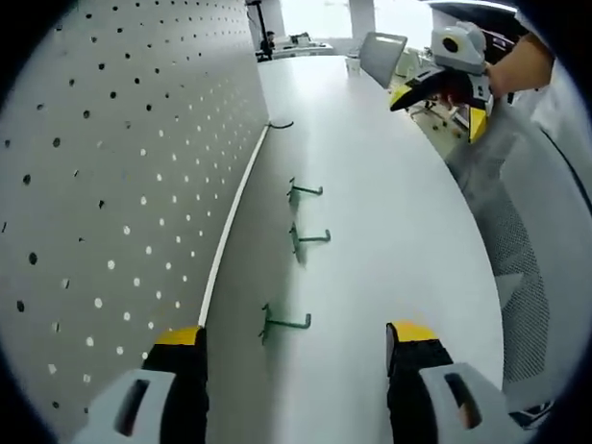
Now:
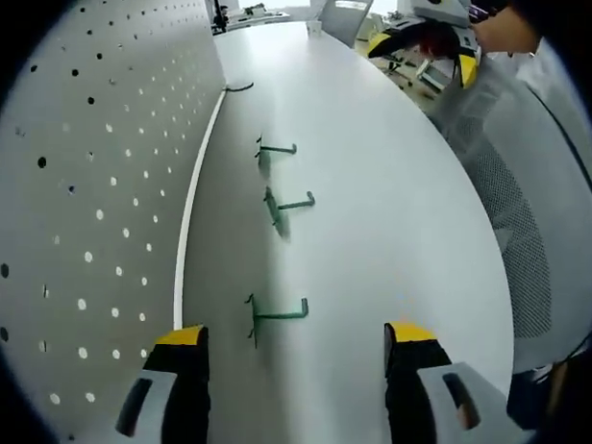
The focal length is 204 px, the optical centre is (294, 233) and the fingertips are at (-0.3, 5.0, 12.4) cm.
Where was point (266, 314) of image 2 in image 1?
[276, 320]
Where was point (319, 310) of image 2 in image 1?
[322, 325]
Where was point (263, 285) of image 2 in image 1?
[278, 299]
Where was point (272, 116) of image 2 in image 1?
[306, 157]
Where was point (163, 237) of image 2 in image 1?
[188, 259]
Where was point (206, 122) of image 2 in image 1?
[247, 157]
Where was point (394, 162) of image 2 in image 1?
[406, 209]
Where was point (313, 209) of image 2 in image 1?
[329, 243]
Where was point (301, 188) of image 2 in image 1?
[321, 226]
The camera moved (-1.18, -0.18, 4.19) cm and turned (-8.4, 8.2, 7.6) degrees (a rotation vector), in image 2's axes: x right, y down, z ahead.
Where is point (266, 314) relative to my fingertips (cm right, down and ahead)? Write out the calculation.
In image 1: (276, 320)
Lens distortion: too large to triangulate
Depth ≈ 14.8 cm
Right of the camera ≈ -2.2 cm
Down from the camera ≈ 6.3 cm
Offset = (right, down, depth) - fingertips = (-2.2, 6.3, 14.8) - (-0.3, 5.0, 12.4) = (-1.9, 1.3, 2.4) cm
Between the fingers? no
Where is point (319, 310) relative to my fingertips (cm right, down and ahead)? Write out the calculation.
In image 1: (322, 325)
Lens distortion: too large to triangulate
Depth ≈ 14.7 cm
Right of the camera ≈ 1.9 cm
Down from the camera ≈ 6.0 cm
Offset = (right, down, depth) - fingertips = (1.9, 6.0, 14.7) - (-0.3, 5.0, 12.4) = (2.2, 1.0, 2.3) cm
Between the fingers? no
